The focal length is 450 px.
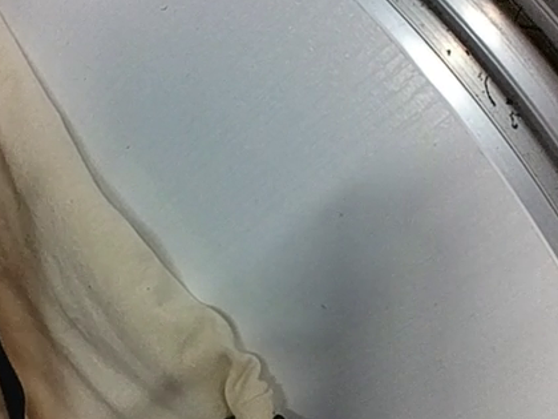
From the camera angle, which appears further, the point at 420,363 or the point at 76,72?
the point at 76,72

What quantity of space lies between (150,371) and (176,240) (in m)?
0.031

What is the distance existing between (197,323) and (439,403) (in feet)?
0.177

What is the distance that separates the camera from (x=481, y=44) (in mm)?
90

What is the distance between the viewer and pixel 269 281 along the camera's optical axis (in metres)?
0.094

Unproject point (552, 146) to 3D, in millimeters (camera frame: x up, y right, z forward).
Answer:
(14, 62, 90)

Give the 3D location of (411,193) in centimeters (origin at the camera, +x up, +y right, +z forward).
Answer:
(0.3, 2.5, 8.2)

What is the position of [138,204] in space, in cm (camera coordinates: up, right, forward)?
(0.1, -3.3, 10.3)

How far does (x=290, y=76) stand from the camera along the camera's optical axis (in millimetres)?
87

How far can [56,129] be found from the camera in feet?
0.335

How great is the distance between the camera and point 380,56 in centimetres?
8.1

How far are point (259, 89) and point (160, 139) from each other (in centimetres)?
2.6

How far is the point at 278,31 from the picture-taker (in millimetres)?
87

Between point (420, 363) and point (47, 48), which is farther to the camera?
point (47, 48)

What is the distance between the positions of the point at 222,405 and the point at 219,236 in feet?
0.122

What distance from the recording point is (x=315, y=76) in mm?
86

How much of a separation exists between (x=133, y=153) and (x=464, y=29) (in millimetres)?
82

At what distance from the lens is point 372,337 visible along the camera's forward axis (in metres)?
0.087

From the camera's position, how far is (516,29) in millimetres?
86
